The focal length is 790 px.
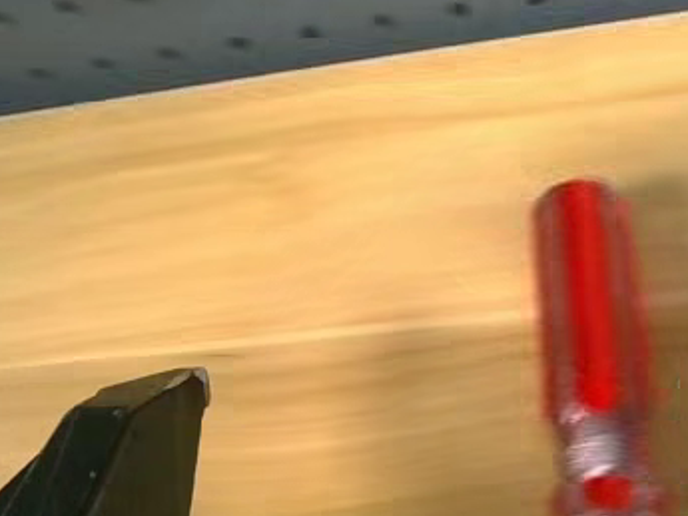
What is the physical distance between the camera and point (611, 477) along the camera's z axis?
15.6cm

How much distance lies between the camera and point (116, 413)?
79 millimetres

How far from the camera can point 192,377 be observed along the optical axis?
0.100 m

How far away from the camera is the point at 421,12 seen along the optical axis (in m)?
0.292

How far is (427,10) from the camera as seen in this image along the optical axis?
0.955 ft

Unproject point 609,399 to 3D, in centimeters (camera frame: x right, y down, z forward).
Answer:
(5.7, 3.1, 16.5)

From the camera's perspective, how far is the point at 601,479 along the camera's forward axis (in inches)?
6.17

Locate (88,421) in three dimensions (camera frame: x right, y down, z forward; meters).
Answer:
(-0.025, 0.016, 0.079)

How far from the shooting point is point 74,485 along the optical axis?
70mm

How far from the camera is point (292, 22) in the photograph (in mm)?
299

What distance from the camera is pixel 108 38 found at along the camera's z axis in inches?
12.28
